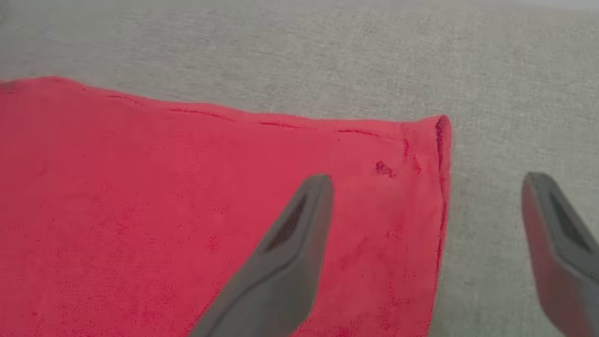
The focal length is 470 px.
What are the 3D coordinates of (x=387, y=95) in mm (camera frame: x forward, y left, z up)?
(242, -46, 38)

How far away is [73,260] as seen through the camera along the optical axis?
221mm

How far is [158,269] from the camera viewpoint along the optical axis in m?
0.210

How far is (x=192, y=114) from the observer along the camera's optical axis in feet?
0.821

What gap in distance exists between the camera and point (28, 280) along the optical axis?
221 mm

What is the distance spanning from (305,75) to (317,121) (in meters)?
0.034

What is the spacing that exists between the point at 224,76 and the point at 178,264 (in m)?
0.105

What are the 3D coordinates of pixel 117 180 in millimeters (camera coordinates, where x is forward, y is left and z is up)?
(236, 79, -4)

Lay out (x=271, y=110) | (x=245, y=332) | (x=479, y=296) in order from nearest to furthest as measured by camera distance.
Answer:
(x=245, y=332) < (x=479, y=296) < (x=271, y=110)

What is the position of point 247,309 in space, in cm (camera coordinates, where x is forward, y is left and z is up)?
(7.9, 0.7, -2.2)

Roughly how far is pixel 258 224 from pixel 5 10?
0.238 m

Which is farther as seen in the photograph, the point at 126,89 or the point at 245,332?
the point at 126,89

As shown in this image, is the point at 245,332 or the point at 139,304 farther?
the point at 139,304

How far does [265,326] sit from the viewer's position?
7.9 cm

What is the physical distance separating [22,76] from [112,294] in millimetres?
149

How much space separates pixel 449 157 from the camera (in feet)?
0.692

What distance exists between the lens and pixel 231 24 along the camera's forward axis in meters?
0.290

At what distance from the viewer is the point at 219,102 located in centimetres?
25.6

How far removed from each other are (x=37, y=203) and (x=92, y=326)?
0.066 m

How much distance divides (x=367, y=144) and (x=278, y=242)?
138 mm

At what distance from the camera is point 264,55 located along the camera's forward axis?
0.271 meters

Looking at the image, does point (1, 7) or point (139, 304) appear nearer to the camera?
point (139, 304)

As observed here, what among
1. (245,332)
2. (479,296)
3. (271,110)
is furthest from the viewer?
(271,110)
